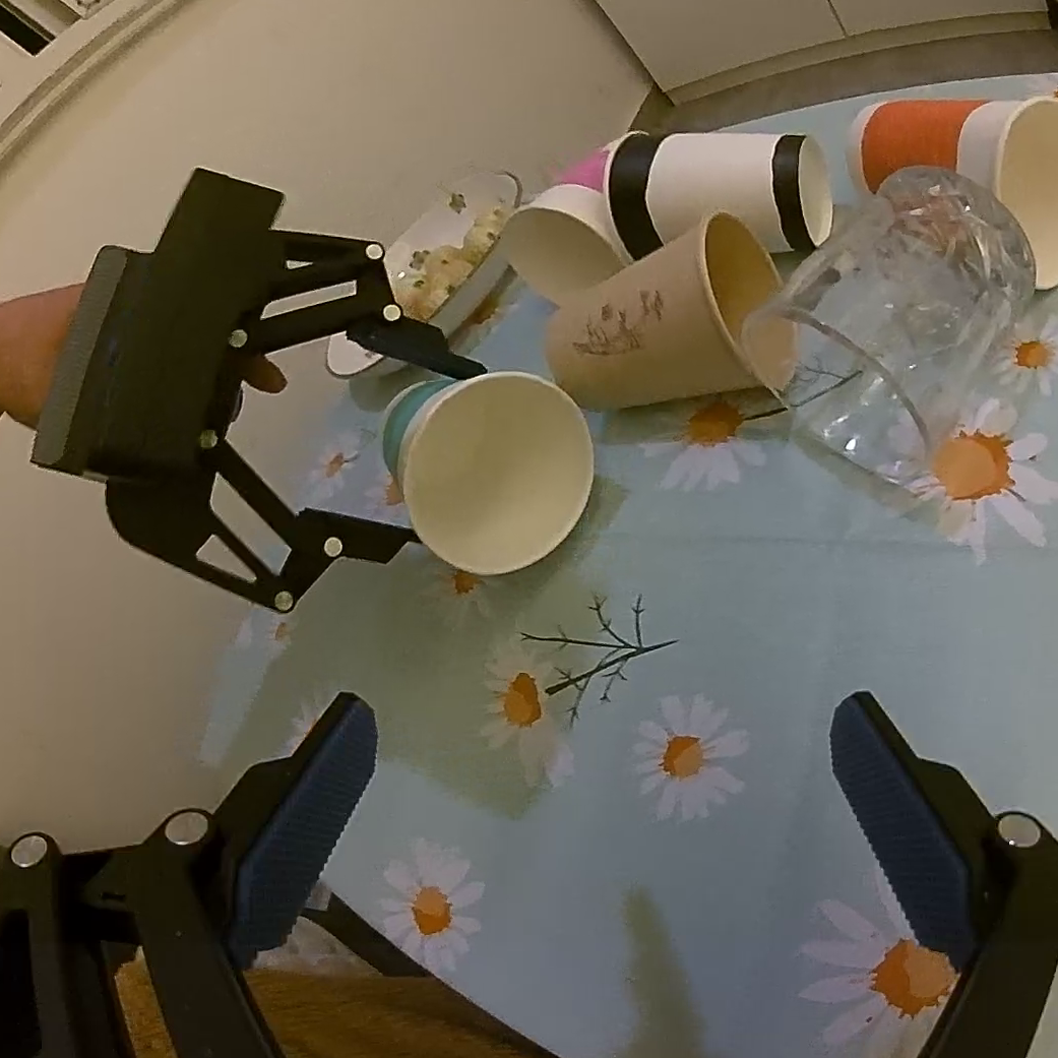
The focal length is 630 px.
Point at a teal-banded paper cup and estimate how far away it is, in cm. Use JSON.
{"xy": [489, 460], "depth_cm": 23.4}
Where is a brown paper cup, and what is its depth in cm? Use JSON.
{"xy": [658, 331], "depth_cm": 21.4}
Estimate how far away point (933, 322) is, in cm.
14.8
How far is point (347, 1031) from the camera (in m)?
0.27
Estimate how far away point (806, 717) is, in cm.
17.6
